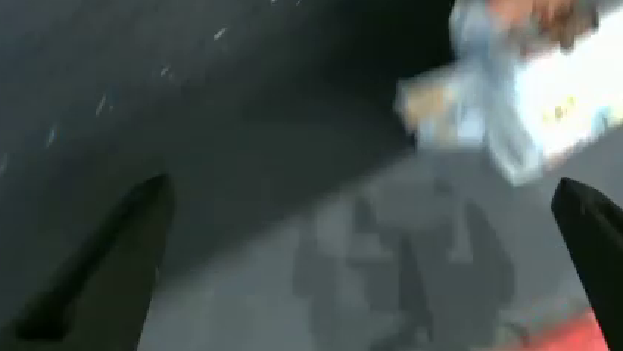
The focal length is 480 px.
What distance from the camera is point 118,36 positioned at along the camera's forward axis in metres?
0.360

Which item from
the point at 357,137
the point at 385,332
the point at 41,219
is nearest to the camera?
the point at 385,332

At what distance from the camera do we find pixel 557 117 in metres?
0.237

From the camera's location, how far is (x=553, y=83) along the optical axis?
219mm

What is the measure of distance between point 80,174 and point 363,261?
0.270 meters

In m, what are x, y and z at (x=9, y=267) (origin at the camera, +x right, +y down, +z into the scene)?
(-0.269, 0.083, 0.439)

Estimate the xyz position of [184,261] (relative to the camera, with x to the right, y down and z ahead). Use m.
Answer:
(-0.096, 0.066, 0.371)

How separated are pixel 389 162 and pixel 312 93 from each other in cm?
8.9

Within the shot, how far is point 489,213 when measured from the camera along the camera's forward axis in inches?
11.90

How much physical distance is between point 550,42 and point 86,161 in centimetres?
36.9

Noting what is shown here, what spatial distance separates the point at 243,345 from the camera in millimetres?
326

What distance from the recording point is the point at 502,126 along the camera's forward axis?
25.1 centimetres

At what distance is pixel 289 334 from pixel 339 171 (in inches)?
4.69

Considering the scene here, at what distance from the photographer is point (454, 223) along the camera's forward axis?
308 millimetres

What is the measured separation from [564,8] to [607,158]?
11.5 centimetres

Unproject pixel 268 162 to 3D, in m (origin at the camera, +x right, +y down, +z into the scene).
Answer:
(-0.032, -0.009, 0.378)

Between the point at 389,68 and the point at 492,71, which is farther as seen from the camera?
the point at 389,68

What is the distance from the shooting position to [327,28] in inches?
15.80

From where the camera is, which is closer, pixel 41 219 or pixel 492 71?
pixel 492 71

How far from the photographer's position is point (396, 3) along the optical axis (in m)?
0.383

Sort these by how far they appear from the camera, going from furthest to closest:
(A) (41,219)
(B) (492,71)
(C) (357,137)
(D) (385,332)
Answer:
1. (A) (41,219)
2. (C) (357,137)
3. (D) (385,332)
4. (B) (492,71)

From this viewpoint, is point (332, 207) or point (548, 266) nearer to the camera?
point (548, 266)

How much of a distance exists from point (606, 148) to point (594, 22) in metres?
0.111
